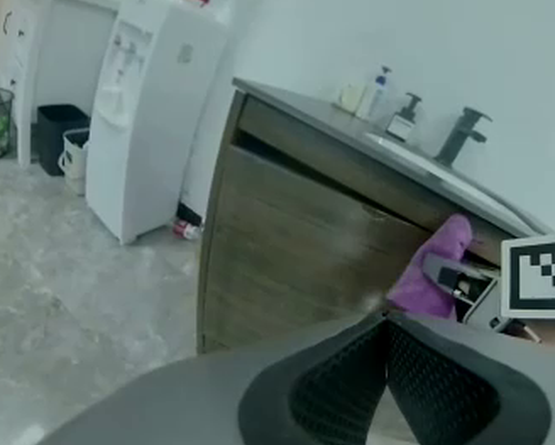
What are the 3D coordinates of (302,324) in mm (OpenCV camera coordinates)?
(39, 194, 488)

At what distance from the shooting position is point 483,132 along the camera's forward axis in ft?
1.83

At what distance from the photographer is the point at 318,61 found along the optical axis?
72.7 cm

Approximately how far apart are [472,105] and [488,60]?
0.506ft

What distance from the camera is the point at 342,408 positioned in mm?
82

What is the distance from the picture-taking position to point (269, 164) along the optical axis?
387 mm

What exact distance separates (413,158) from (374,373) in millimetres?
636

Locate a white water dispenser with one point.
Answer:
(166, 115)

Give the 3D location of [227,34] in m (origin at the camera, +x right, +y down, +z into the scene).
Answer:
(-0.229, -0.662, 0.829)

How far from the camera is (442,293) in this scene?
25.0 cm

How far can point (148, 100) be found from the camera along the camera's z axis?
2.529ft

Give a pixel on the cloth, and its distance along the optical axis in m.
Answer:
(420,296), 0.274 m

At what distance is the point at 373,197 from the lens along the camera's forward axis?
0.34 m

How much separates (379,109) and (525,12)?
57.7cm

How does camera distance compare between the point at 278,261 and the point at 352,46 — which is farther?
the point at 352,46

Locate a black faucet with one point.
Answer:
(464, 134)

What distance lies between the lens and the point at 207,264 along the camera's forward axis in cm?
53.1

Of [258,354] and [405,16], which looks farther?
[405,16]

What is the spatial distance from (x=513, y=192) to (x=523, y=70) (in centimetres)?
40.0

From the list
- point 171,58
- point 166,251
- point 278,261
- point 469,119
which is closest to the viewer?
point 278,261
